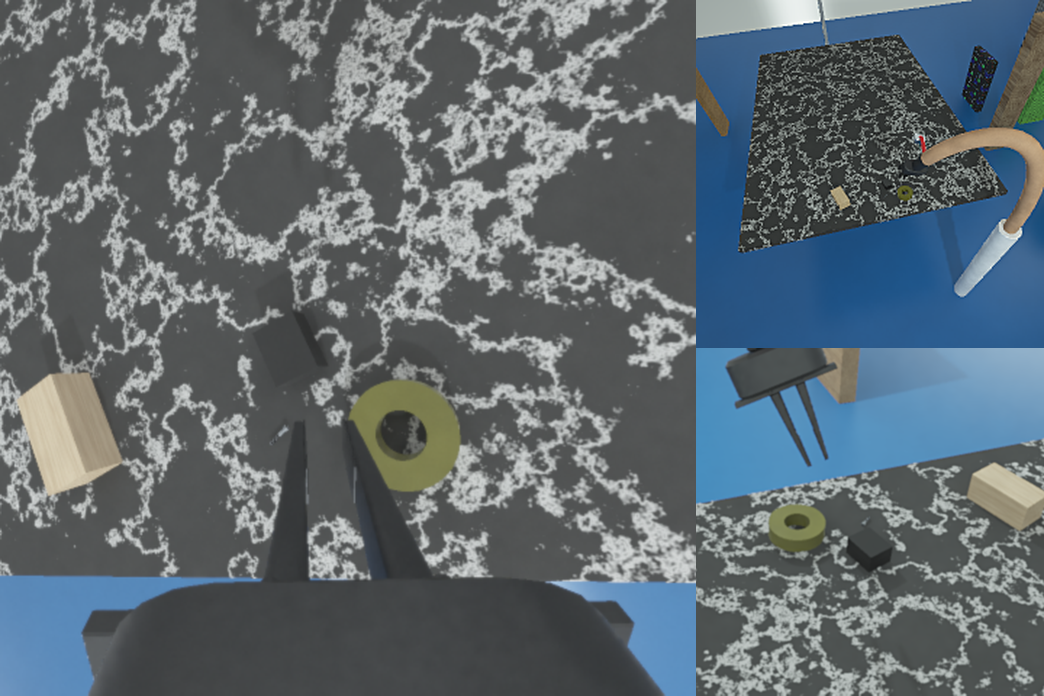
Give the lateral move that would center the gripper on the block at column 69, row 430. No need to be exact. Tell me briefly.
For the block at column 69, row 430: 20cm left.
Please report the distance between the lens and the block at column 69, row 430. No need to be exact. Tell me briefly.
The camera is 34cm from the block at column 69, row 430.
